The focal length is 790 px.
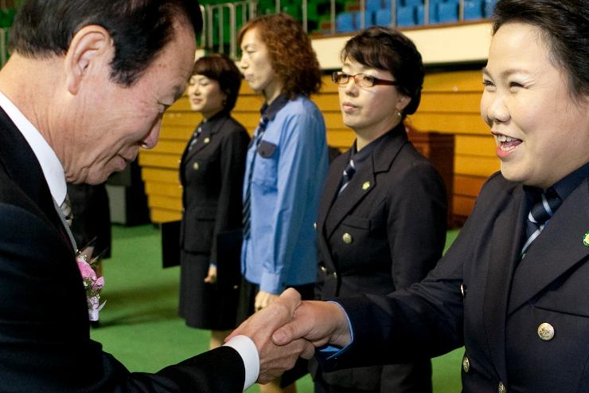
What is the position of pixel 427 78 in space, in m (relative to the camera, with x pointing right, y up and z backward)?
(1.66, 1.47, -9.98)

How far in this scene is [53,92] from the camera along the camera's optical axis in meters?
1.18

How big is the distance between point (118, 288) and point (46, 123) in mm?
6041

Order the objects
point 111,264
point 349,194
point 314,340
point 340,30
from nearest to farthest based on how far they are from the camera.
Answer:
point 314,340 → point 349,194 → point 111,264 → point 340,30

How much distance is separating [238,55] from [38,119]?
9.31 metres

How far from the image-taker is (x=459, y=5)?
8963 millimetres

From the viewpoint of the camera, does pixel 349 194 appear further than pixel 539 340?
Yes

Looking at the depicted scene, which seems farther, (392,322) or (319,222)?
(319,222)

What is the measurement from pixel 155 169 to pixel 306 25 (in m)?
2.91

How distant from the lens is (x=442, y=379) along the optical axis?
4.52 meters

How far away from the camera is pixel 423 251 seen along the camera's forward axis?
2249 mm

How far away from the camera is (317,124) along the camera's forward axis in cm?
334

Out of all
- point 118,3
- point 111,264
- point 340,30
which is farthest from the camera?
point 340,30

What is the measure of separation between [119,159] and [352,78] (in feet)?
4.42

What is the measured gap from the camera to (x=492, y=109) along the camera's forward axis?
139cm

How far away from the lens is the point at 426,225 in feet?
7.47

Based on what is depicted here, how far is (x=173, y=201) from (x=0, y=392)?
393 inches

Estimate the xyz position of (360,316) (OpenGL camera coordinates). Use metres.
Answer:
(0.14, -0.26, -1.72)

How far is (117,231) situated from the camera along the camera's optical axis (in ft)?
34.9

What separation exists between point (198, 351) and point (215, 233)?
1439 mm

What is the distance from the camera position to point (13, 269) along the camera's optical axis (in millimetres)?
971

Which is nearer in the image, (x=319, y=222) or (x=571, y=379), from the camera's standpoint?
(x=571, y=379)

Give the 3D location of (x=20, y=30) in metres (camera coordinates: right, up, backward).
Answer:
(-0.41, 0.25, -1.20)
